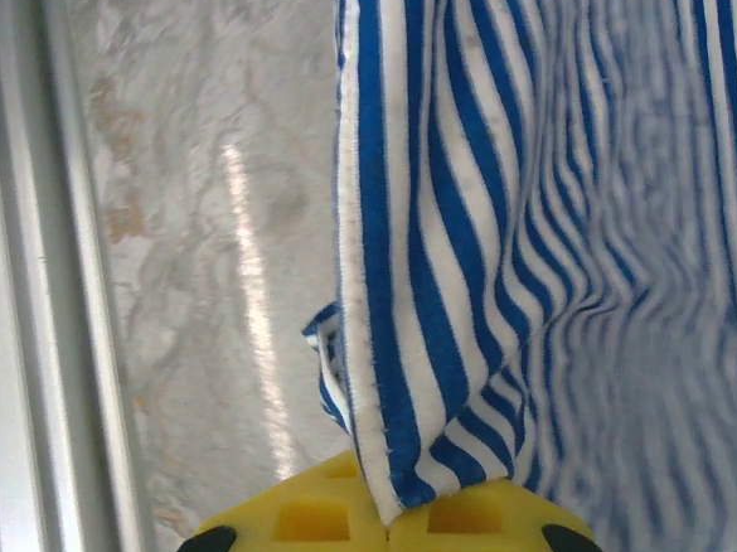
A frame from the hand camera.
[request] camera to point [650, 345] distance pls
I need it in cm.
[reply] About 16.0 cm
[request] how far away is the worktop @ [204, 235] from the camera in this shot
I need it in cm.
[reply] About 19.7 cm
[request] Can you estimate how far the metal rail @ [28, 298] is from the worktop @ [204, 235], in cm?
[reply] About 8.4 cm
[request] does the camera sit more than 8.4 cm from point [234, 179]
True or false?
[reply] True
